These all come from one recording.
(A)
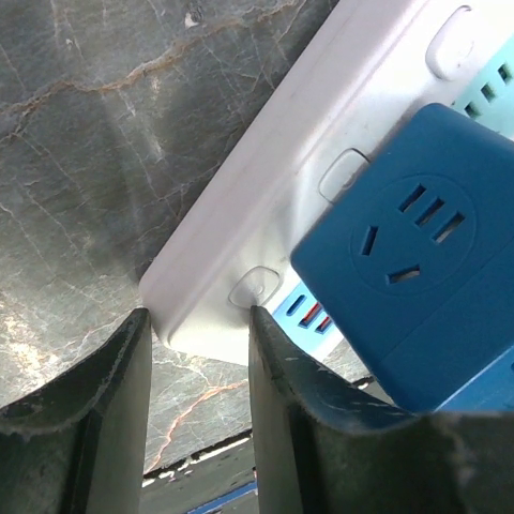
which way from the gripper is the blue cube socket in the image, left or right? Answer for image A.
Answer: right
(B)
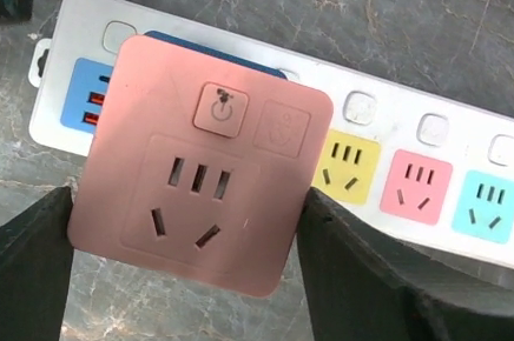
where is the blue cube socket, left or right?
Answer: left
